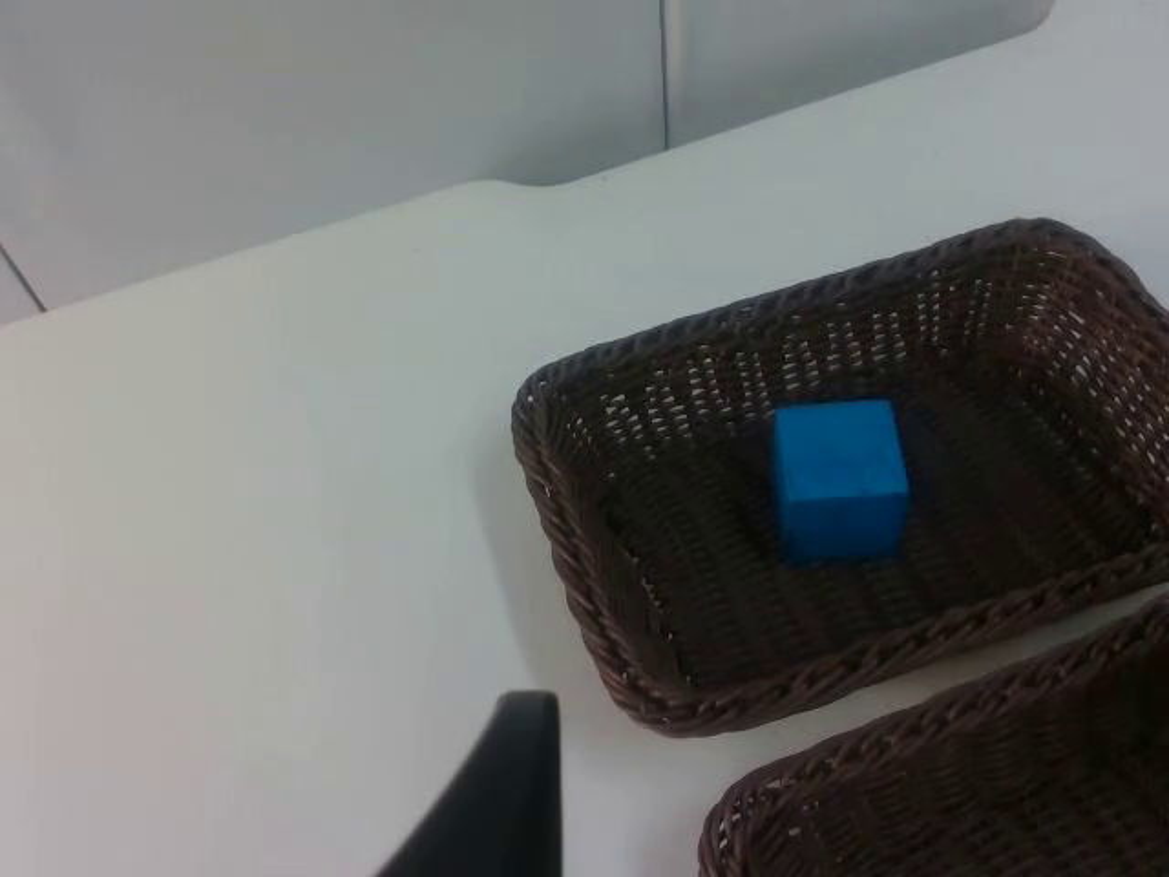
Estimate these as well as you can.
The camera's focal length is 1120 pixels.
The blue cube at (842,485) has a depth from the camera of 46 centimetres.
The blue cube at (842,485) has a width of 5 centimetres.
